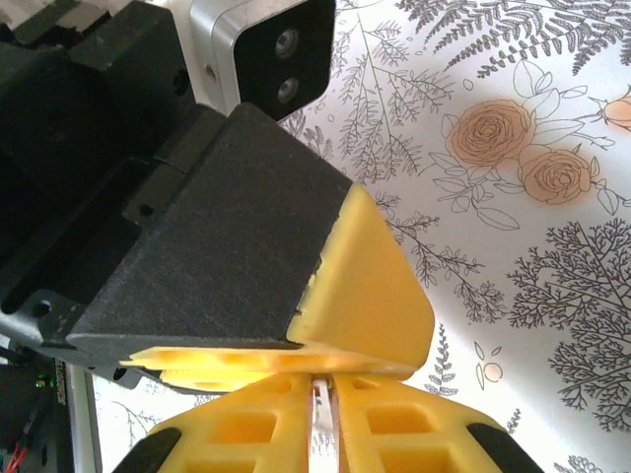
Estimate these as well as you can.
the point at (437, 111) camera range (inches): 9
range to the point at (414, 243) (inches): 8
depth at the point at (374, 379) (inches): 3
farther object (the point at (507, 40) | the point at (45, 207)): point at (507, 40)
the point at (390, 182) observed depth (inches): 9
